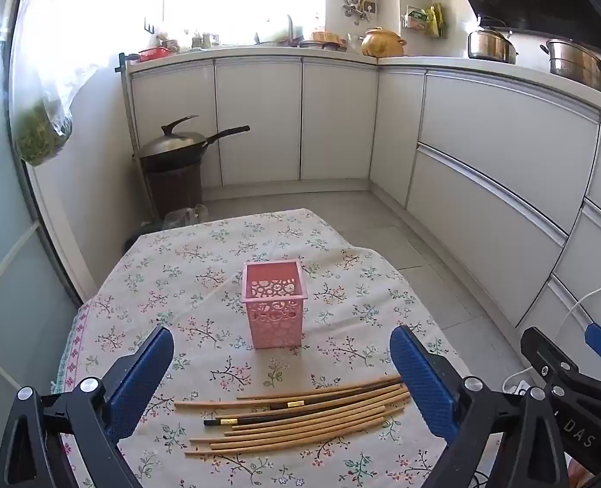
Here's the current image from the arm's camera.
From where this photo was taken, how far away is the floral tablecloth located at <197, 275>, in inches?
18.3 inches
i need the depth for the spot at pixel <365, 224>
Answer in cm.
120.2 centimeters
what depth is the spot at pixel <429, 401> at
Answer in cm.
7.2 centimeters
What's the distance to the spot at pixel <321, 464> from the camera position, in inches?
8.5 inches
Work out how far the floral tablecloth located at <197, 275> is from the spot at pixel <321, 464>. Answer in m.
0.376 meters
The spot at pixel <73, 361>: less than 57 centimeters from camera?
yes
